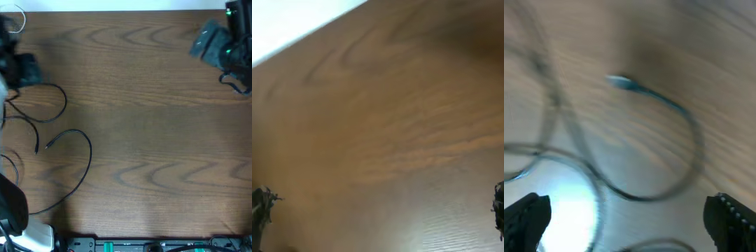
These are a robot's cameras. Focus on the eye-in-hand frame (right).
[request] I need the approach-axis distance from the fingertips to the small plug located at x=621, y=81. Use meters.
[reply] 0.203
